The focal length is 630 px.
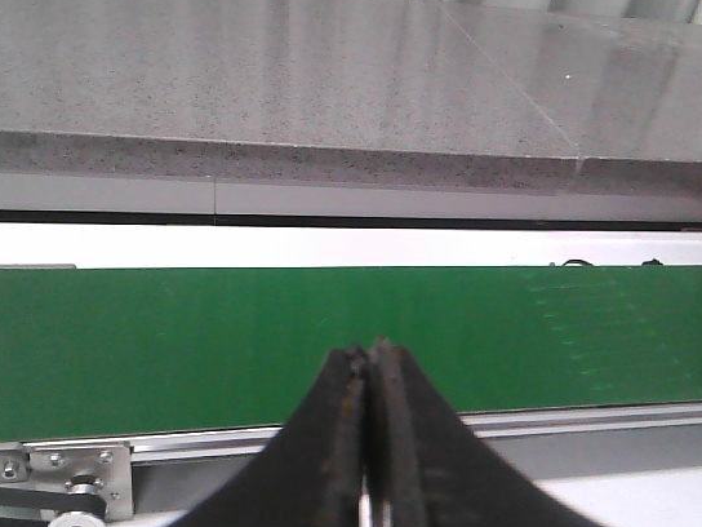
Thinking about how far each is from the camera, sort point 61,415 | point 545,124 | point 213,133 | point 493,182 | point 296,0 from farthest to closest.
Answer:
point 296,0 → point 545,124 → point 493,182 → point 213,133 → point 61,415

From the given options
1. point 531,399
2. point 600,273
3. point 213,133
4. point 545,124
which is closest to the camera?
point 531,399

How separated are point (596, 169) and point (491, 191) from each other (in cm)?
11.3

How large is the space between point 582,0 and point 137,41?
915mm

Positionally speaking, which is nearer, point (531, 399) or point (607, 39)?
point (531, 399)

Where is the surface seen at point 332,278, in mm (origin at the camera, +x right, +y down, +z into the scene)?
(-14, 11, 482)

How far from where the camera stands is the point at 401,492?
0.077m

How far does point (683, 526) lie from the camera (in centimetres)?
42.1

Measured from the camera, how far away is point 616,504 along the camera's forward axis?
1.410 ft

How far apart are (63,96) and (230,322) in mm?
344

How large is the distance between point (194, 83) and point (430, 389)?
664 mm

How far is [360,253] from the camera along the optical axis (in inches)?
24.88

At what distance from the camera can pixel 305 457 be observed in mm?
80

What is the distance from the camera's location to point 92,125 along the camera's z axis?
0.581 m

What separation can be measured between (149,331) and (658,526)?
356mm

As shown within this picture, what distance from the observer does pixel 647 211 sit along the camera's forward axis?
72.3 centimetres

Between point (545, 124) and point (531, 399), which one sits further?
point (545, 124)

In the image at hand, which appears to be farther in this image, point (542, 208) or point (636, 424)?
point (542, 208)

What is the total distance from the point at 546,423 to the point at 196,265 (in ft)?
1.115

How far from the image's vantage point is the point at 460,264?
2.089 ft

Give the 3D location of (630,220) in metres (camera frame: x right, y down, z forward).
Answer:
(0.323, -0.050, 0.729)

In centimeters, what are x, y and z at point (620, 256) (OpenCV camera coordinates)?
(28.9, -0.8, 67.8)

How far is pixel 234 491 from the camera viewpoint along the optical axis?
2.84 inches
